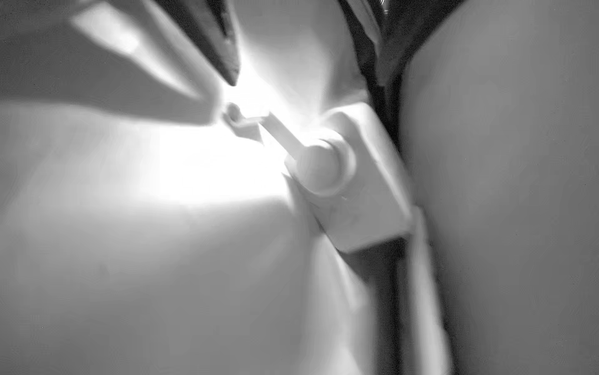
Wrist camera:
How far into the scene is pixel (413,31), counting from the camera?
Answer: 6.5 cm
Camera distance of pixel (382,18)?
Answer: 18.0 cm
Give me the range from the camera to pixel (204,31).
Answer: 6.5 cm
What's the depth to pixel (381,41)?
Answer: 9.3 cm
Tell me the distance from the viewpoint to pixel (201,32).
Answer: 6.5 cm
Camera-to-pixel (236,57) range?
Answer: 9.2 cm
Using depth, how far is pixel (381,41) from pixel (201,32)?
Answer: 7.3 cm
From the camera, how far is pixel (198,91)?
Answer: 8.9 cm
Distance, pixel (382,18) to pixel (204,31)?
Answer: 17.6 cm
